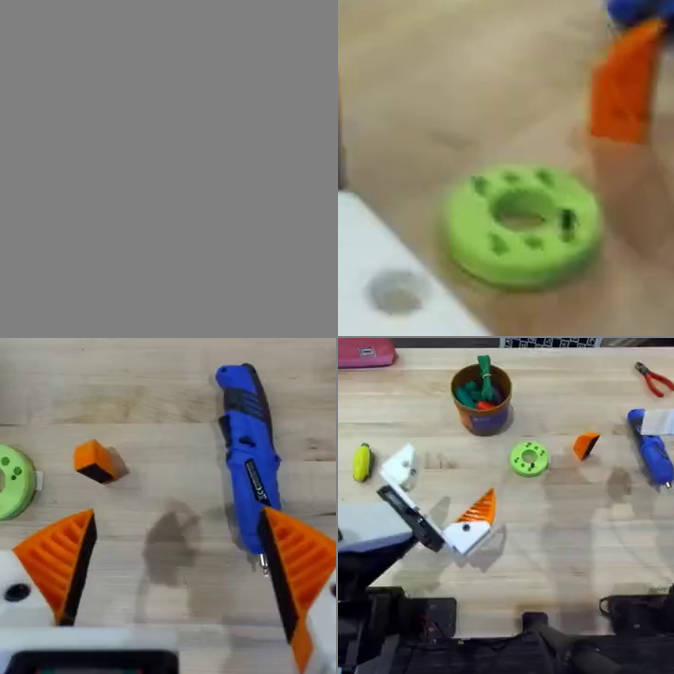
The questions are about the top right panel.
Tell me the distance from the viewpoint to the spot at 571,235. 414 mm
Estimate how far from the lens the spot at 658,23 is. 478 mm
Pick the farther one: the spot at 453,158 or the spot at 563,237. the spot at 453,158
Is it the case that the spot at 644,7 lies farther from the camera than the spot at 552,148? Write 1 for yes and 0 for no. 1
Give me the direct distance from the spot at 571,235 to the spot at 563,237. 5 mm
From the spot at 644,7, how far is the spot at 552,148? 193 mm
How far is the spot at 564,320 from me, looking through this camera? 391 mm
